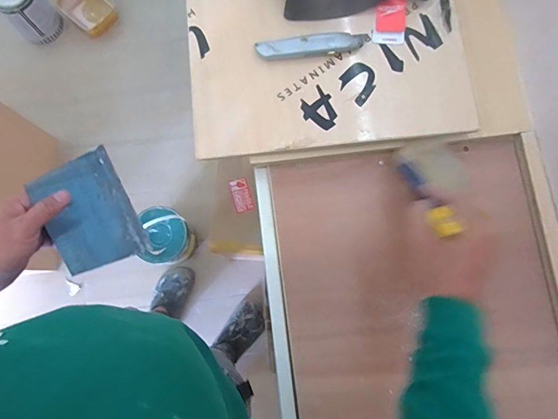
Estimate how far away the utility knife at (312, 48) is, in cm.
56.5
